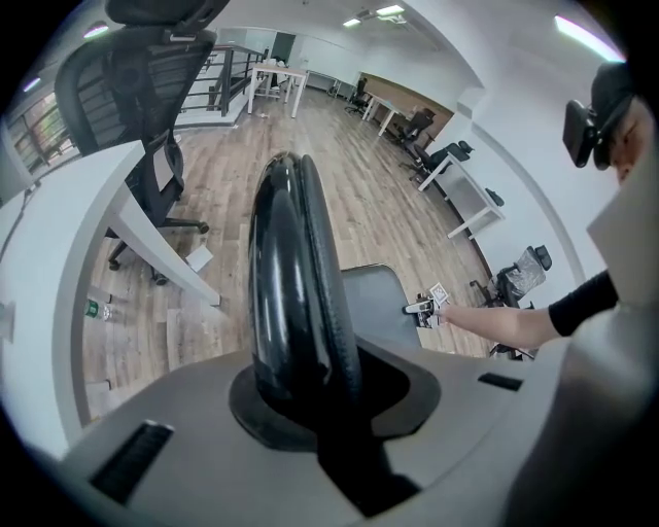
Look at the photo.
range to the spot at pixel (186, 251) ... 741 mm.
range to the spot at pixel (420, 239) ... 1573 mm.
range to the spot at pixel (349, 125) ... 2724 mm.
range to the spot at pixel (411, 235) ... 1539 mm.
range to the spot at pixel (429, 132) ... 2498 mm.
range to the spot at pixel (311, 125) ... 2077 mm.
